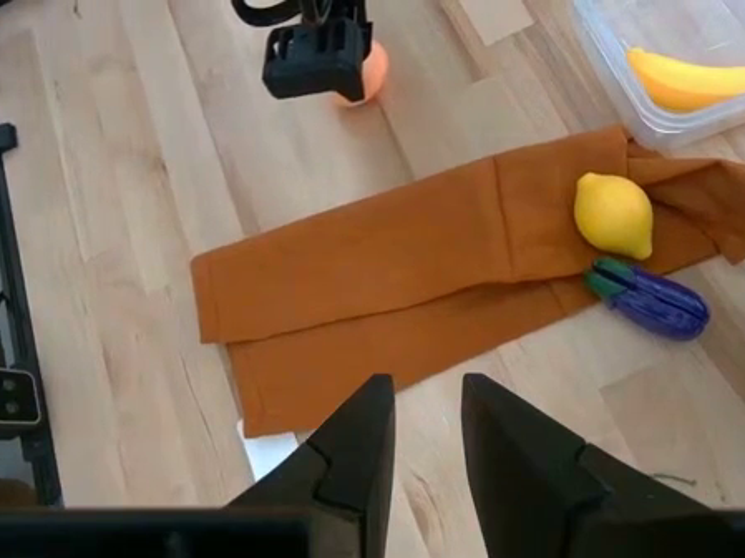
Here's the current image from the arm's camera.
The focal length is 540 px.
Q1. For someone facing the lens head-on, which arm, left or right, could reach the eggplant without crossing their body?
A1. left

Q2. Say someone nudges the eggplant straight away from the middle of the picture. Would it slide left or right?
A2. right

